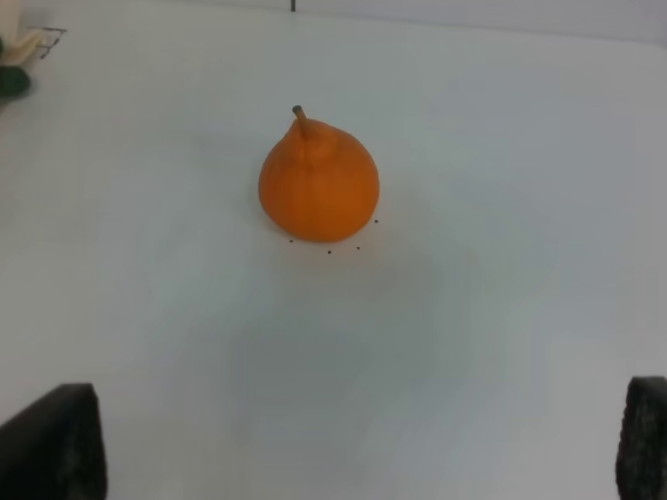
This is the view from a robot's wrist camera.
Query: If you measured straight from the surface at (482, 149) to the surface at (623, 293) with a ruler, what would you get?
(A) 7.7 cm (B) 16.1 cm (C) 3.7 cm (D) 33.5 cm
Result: B
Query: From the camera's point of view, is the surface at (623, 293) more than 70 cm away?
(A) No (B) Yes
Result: A
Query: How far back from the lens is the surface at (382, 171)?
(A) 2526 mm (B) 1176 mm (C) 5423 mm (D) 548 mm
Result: D
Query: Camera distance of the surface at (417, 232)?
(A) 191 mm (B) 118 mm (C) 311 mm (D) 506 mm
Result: D
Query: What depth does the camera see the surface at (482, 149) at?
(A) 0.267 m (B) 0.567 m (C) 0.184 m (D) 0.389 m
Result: B
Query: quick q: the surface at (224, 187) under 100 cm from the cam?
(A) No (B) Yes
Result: B
